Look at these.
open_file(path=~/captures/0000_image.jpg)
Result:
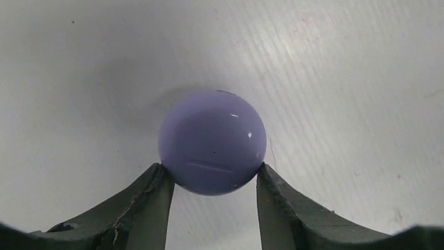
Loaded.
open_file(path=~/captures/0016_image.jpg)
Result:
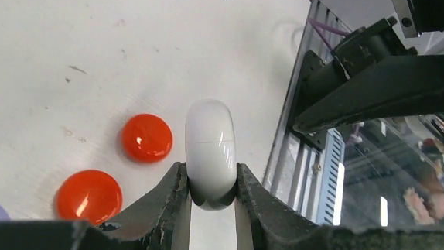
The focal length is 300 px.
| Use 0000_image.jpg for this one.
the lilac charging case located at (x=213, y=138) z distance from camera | 127 millimeters |
